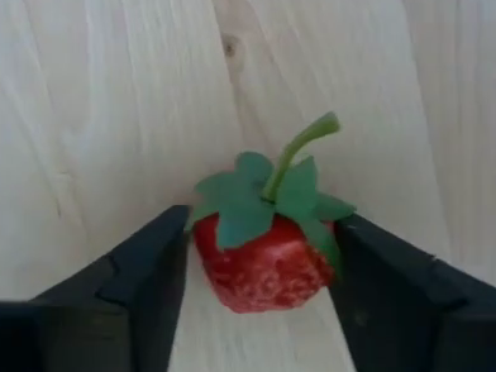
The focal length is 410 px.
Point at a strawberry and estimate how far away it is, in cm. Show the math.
Location: (261, 219)
Opposite edges: (251, 151), (315, 293)
Span in pixels = √((315 − 251)² + (293 − 151)²) = 156 px
Real span ≈ 3.5 cm
Distance from the camera = focal length × real span ÷ span in pixels = 410 × 3.5 ÷ 156 = 9.2 cm
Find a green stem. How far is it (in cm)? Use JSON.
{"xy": [325, 125], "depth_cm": 10.1}
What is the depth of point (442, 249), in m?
0.10
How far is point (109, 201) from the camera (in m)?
0.10
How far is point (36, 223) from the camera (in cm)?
10.4
